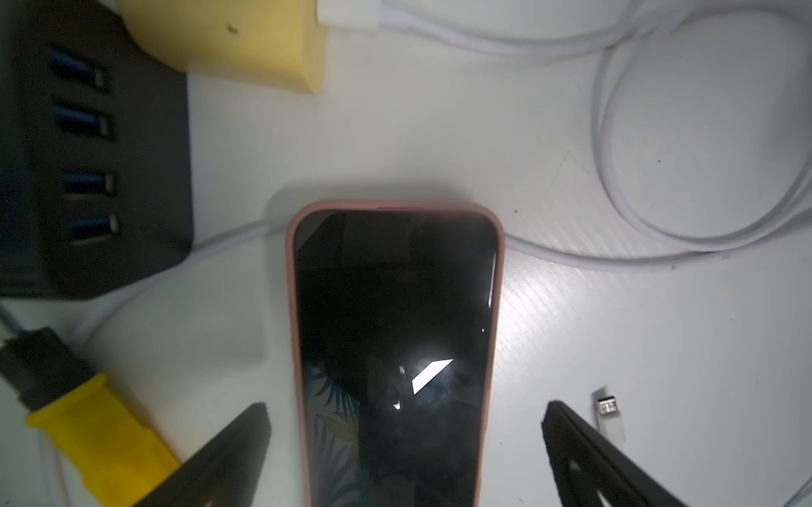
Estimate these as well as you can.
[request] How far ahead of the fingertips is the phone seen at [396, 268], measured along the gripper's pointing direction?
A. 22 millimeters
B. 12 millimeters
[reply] A.
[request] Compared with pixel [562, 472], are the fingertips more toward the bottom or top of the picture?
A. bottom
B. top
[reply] B.
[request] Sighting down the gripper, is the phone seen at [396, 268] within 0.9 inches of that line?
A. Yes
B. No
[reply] B.
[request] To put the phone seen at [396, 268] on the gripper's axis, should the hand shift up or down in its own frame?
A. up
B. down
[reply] A.
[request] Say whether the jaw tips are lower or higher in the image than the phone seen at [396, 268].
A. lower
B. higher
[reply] A.
